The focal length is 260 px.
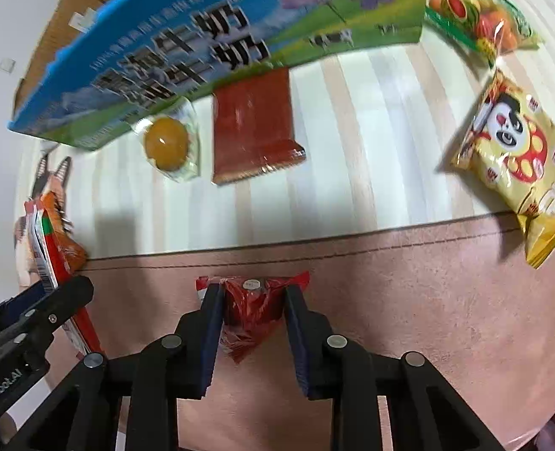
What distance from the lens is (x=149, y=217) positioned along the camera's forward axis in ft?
0.70

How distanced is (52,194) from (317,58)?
1.162 feet

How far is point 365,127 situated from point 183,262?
0.568ft

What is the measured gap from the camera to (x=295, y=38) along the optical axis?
0.16 metres

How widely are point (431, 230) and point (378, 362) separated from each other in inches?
4.56

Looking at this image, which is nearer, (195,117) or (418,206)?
(418,206)

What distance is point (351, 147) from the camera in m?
0.17

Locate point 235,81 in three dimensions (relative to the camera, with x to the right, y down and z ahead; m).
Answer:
(-0.034, -0.124, 0.199)

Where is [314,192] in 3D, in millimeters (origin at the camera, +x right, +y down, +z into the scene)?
(25, -22, 174)

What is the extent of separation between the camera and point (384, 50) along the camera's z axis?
0.537ft

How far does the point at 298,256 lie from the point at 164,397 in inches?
5.33

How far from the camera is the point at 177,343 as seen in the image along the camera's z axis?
0.07 meters

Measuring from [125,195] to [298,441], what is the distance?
28.2 cm

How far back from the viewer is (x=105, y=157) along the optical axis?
0.773 ft

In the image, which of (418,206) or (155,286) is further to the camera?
(155,286)

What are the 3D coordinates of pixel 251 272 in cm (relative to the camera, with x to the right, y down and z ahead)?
(-1.8, 3.4, 18.7)

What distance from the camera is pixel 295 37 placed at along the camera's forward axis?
155 mm

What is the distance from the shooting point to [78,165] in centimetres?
25.0

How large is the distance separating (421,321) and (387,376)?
0.11 meters

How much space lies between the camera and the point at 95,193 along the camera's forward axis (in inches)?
9.32
